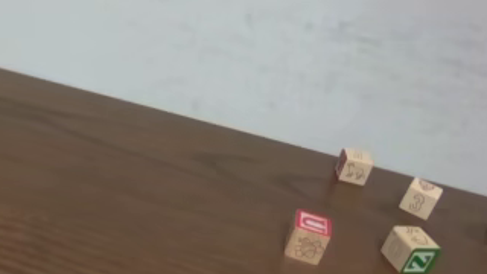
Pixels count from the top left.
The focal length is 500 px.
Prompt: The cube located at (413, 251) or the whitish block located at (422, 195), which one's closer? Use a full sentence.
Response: Comparing the whitish block located at (422, 195) and the cube located at (413, 251), the smaller distance from the camera belongs to the cube.

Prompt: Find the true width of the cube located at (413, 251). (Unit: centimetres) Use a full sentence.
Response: A grasp on the cube located at (413, 251) requires a jaw opening of about 4.6cm.

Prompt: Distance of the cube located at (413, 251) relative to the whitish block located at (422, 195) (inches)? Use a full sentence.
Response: The whitish block located at (422, 195) and the cube located at (413, 251) are 4.9in apart.

